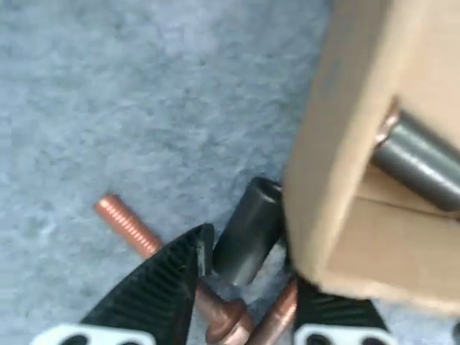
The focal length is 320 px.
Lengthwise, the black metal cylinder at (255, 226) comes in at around 0.037 m.
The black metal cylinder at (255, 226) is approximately 0.017 m in width.
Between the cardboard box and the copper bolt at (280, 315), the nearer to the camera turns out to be the cardboard box.
